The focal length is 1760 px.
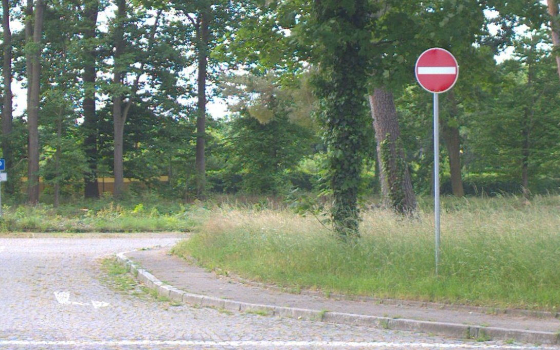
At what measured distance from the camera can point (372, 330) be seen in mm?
20481

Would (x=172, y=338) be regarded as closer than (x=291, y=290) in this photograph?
Yes

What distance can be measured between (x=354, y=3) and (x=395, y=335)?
9475 mm

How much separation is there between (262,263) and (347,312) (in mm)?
7681

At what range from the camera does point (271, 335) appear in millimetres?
18875

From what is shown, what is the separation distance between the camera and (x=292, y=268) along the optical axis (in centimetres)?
2745

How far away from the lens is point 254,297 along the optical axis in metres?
24.7

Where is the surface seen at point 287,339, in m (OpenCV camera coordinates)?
(0.08, 1.73, 18.59)

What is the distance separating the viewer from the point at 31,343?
694 inches

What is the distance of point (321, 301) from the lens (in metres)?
23.9

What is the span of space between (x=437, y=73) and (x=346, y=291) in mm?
3388

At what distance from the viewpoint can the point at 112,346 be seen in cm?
1708

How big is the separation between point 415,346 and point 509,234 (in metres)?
5.02

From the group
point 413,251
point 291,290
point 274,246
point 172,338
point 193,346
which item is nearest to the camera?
point 193,346

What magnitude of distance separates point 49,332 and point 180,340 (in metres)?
1.85

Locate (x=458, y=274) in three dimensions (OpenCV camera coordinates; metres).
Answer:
(2.34, 1.30, 23.20)

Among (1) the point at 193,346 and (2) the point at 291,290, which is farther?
(2) the point at 291,290

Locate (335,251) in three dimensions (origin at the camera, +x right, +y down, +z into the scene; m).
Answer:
(0.83, 1.13, 26.45)

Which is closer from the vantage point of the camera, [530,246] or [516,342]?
[516,342]

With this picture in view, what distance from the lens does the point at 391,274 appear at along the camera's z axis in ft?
83.0

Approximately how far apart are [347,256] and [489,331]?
6.67 m

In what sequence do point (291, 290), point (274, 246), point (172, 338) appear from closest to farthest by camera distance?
point (172, 338), point (291, 290), point (274, 246)

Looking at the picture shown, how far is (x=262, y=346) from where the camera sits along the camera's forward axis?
17.5m
